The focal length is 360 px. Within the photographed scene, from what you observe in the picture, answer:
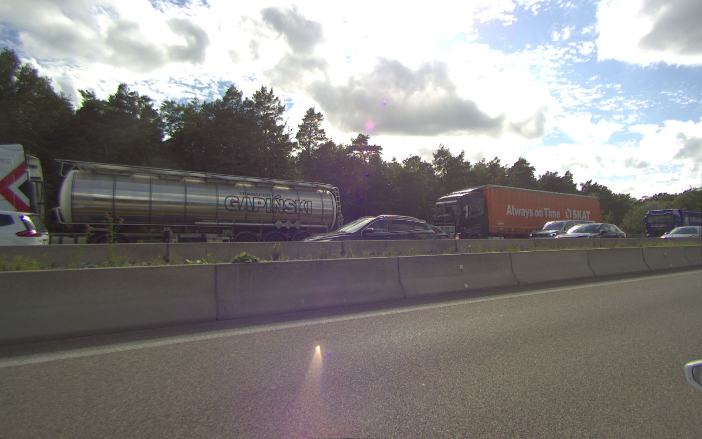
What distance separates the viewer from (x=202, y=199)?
15.0 meters

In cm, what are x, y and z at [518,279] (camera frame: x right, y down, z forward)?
(408, 136, 892)

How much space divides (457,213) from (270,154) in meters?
41.3

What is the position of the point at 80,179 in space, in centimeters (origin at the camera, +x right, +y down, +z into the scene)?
(-987, -150, 1304)

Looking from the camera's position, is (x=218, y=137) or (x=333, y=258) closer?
(x=333, y=258)

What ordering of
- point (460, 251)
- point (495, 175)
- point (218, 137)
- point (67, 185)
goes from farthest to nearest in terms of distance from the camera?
point (495, 175) → point (218, 137) → point (67, 185) → point (460, 251)

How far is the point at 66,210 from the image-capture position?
13.0m

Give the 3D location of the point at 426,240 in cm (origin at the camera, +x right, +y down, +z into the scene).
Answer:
(189, 46, 939)

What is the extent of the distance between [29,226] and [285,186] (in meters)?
9.77

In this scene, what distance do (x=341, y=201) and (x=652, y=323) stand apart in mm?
14166

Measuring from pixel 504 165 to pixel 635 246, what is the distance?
7100 cm

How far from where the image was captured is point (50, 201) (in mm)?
14316

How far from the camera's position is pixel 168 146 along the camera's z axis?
151 ft

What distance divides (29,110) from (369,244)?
52.0 metres

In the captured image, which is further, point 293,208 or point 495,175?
point 495,175

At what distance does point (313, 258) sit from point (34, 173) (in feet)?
38.6

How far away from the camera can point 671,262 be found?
528 inches

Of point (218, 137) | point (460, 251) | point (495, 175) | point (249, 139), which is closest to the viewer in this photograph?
point (460, 251)

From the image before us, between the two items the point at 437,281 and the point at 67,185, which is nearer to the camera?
the point at 437,281

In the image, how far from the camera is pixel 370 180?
59809mm

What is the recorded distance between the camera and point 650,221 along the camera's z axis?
38902 millimetres

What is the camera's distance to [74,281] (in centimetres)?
468

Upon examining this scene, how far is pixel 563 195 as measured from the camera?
28.1 metres
